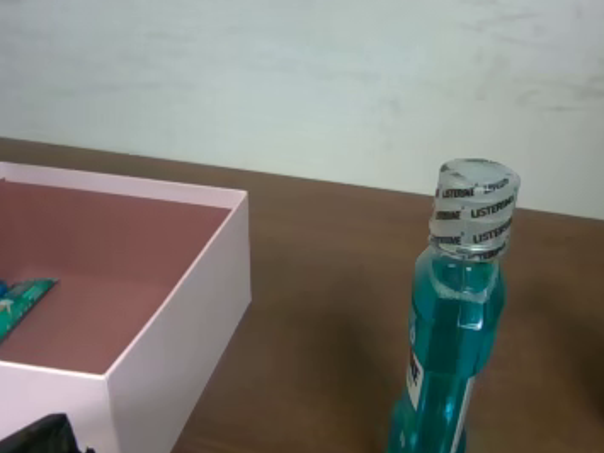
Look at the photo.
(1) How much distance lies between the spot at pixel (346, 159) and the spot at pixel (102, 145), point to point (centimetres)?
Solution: 31.1 centimetres
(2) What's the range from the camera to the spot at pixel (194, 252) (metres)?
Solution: 0.401 metres
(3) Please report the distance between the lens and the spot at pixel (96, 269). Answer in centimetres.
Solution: 43.9 centimetres
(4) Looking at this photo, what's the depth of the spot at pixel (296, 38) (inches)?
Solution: 23.1 inches
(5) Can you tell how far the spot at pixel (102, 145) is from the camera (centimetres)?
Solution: 71.3 centimetres
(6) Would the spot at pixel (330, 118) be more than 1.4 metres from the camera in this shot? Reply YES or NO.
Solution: NO
